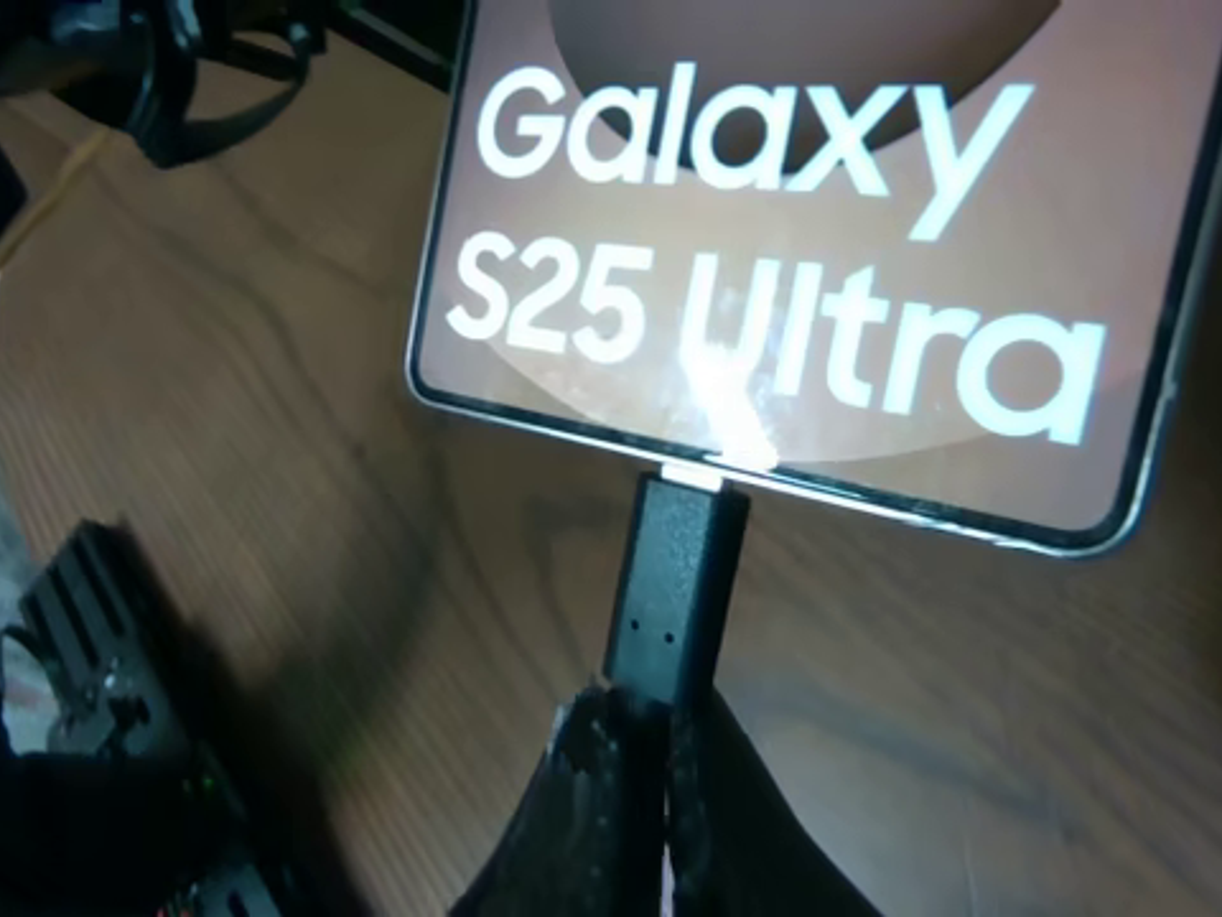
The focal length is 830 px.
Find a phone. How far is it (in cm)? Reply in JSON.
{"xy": [821, 230], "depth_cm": 7.9}
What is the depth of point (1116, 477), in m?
0.069
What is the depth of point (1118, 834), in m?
0.219
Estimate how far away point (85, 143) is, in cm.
66.9
